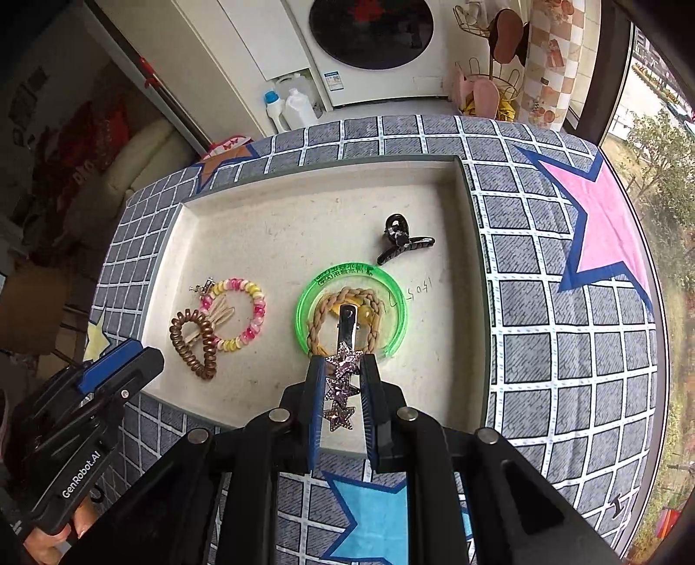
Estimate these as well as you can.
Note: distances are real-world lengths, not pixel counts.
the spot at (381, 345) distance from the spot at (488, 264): 10 centimeters.
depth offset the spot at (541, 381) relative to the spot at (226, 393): -6 centimeters.
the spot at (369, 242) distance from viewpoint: 20 centimeters.
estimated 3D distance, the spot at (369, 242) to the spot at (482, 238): 9 centimeters.
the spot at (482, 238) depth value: 18 centimeters.
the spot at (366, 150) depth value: 24 centimeters.
